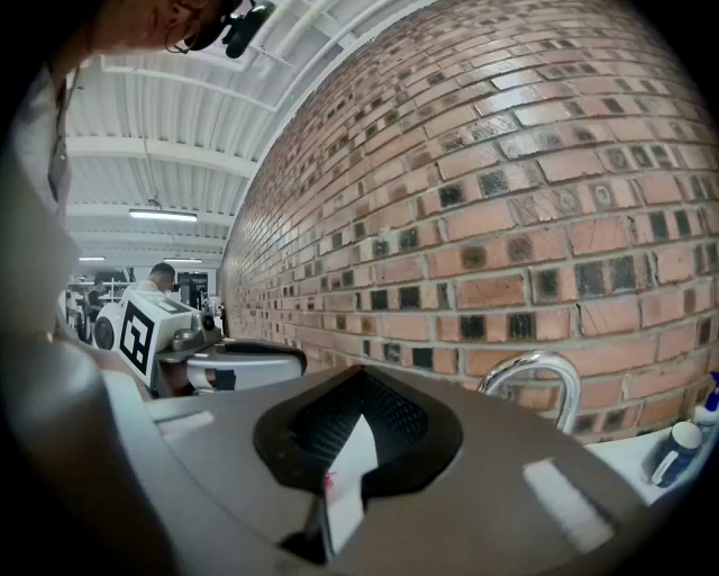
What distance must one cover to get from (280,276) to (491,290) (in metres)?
0.834

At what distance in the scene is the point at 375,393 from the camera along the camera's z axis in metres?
0.089

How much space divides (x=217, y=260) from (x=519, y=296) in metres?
5.087

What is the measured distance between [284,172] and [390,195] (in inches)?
32.58

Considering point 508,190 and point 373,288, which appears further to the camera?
point 373,288

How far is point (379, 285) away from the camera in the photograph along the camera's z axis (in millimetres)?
391

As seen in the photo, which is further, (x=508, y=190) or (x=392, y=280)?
(x=392, y=280)

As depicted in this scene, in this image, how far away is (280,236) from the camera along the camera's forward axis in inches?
31.66

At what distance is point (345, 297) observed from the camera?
469mm

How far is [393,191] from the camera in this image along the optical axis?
358mm

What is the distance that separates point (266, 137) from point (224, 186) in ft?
4.463

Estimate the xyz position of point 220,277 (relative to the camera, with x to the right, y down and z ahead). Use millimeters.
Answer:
(-3446, -176, 3431)

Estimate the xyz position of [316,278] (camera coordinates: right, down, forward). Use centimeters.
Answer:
(-15.8, -2.1, 56.9)

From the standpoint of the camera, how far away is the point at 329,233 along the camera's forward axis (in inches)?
20.34

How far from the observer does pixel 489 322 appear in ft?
0.781

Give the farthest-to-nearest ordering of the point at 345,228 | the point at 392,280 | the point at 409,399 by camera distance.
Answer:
the point at 345,228
the point at 392,280
the point at 409,399

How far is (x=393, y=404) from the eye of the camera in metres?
0.073
